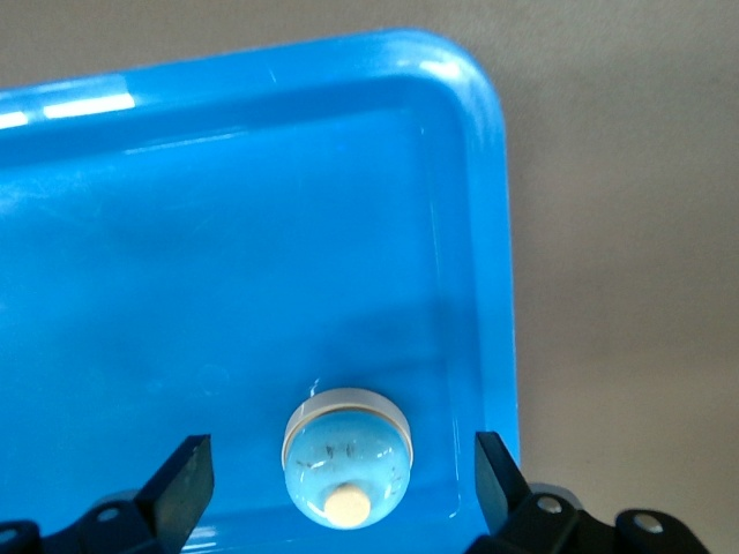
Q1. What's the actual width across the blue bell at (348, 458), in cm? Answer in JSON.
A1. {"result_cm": 6.0}

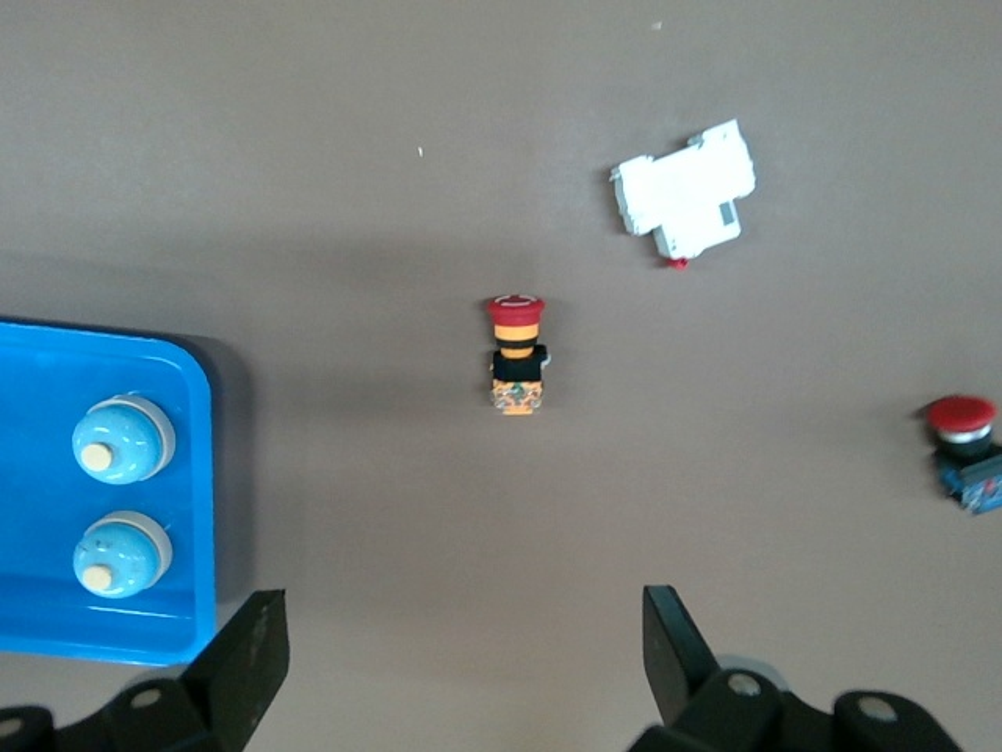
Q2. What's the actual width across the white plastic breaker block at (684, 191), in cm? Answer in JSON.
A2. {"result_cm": 8.3}

